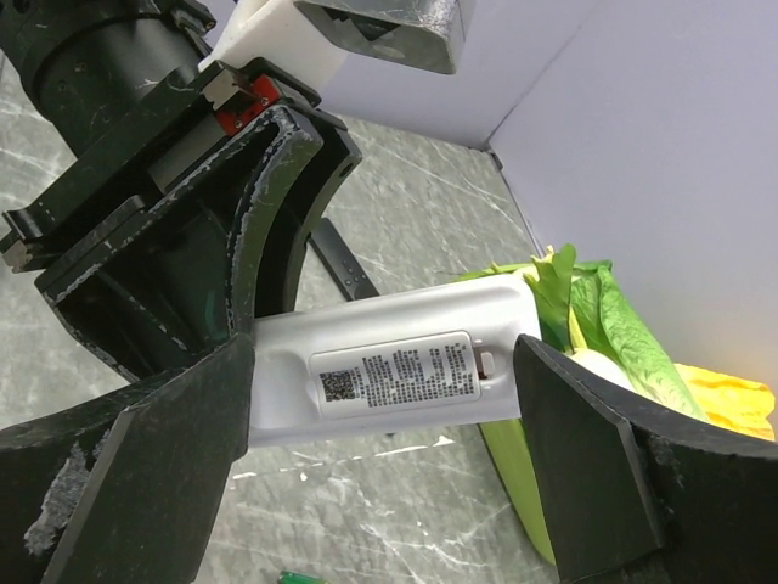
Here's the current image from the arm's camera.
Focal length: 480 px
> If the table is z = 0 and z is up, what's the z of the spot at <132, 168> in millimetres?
about 309 mm
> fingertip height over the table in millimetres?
about 306 mm
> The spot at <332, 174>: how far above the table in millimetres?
about 311 mm
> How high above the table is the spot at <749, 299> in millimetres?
about 221 mm
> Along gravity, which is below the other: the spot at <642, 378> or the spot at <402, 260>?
the spot at <402, 260>
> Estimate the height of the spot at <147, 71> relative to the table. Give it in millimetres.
about 319 mm
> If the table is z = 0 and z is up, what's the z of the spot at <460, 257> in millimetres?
about 0 mm
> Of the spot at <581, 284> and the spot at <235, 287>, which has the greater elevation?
the spot at <235, 287>
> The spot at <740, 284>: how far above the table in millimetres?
about 223 mm
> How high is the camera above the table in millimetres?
about 424 mm
